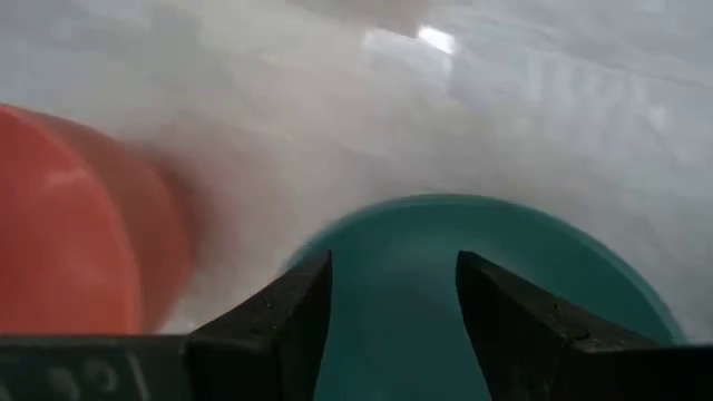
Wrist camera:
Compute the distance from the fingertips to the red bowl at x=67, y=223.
The red bowl at x=67, y=223 lies roughly 22.4 centimeters from the fingertips.
